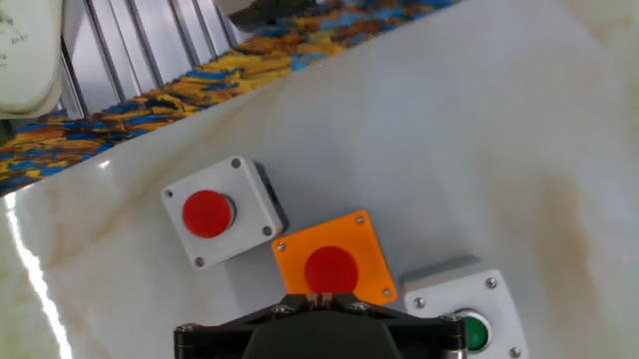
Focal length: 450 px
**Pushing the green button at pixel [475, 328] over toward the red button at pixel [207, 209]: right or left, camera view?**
Left.

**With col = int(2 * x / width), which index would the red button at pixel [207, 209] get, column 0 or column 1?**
Column 0.

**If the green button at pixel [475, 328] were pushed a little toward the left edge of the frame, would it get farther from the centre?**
No.

